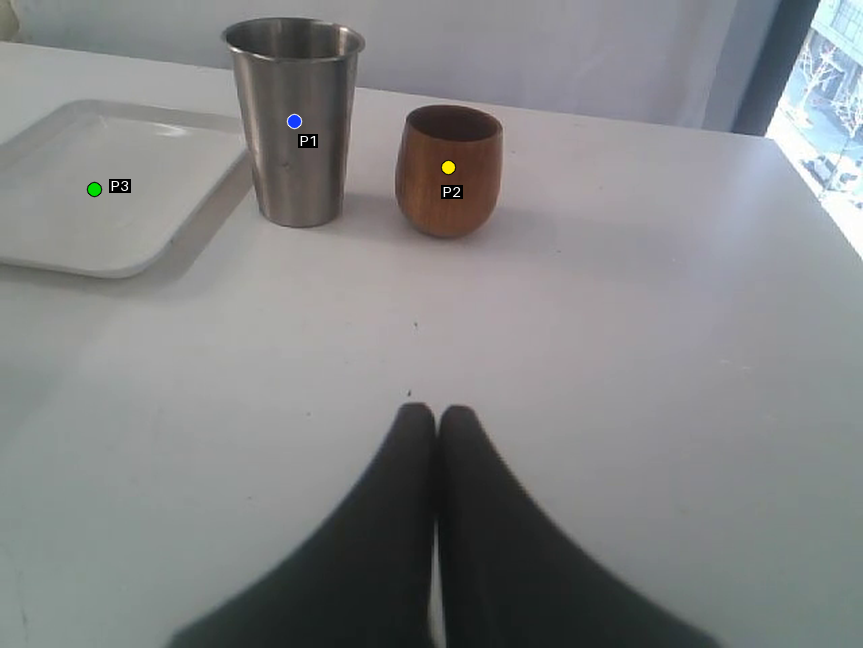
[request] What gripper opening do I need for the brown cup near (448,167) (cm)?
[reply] ~7.5 centimetres
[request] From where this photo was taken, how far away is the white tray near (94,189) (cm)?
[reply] ~50.8 centimetres
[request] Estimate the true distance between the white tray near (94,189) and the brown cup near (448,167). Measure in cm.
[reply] ~27.3 centimetres
